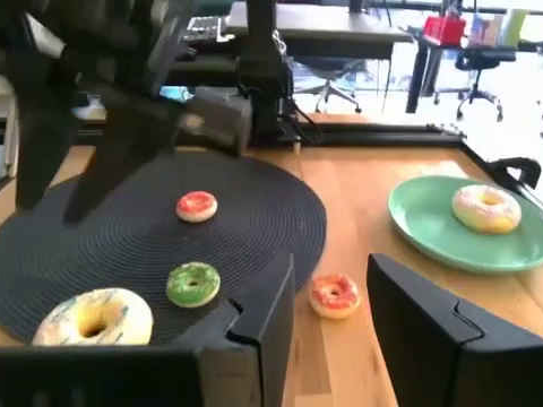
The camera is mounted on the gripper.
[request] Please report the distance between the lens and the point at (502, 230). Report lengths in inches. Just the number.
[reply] 17
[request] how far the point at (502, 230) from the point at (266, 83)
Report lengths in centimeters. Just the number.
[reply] 41
